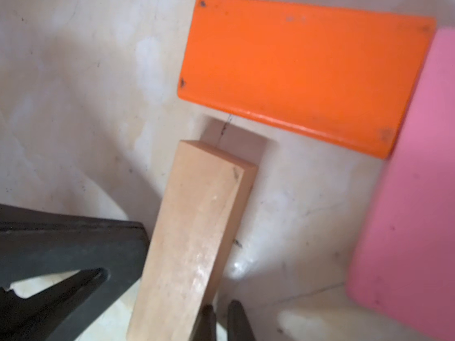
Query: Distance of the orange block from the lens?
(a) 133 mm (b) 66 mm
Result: (b) 66 mm
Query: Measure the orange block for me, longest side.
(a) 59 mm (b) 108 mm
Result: (a) 59 mm
